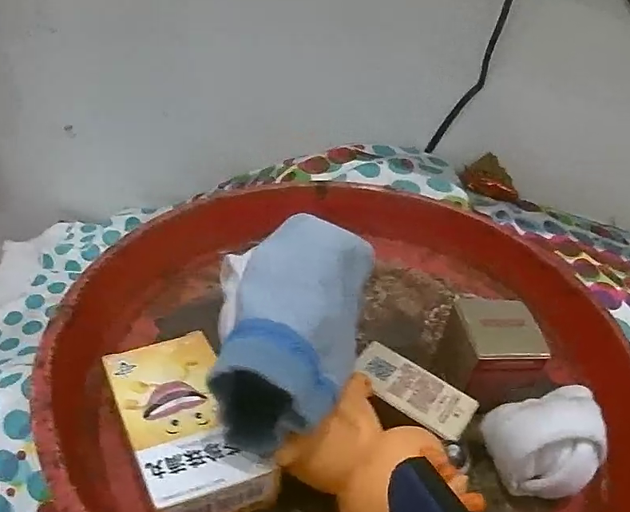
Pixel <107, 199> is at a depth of 631 millimeters.
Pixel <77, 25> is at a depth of 504 millimeters.
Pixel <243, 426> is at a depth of 176 millimeters.
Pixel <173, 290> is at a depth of 304 millimeters.
